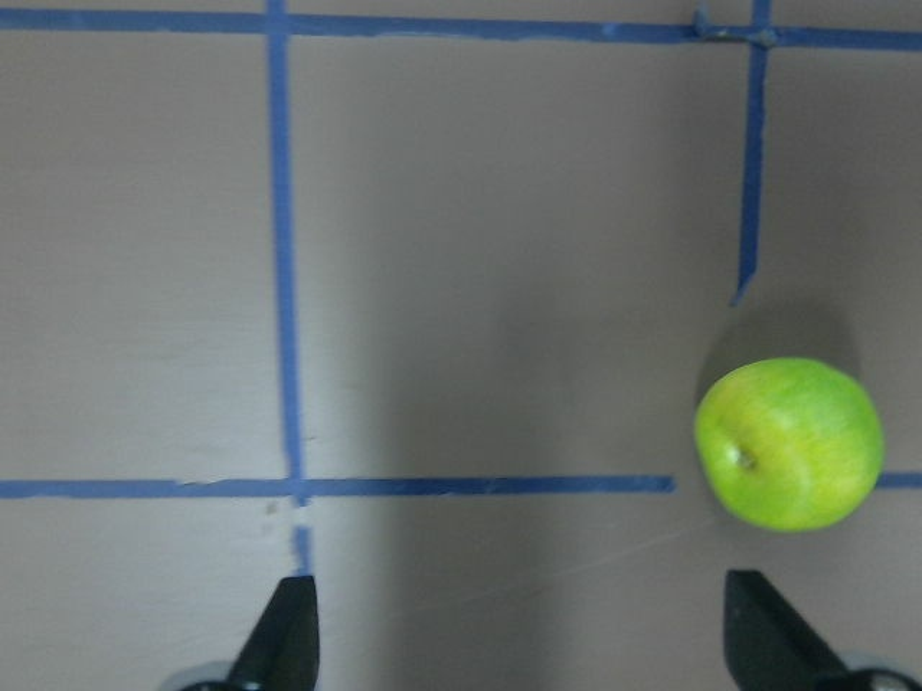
hmm, the apple at (788, 435)... left of my hand or right?
(A) left
(B) right
B
Please estimate how far the apple at (788, 435) lies ahead of the gripper tips along its pointing axis.
(A) 57.1 cm
(B) 36.7 cm
(C) 15.1 cm
(D) 23.6 cm
C
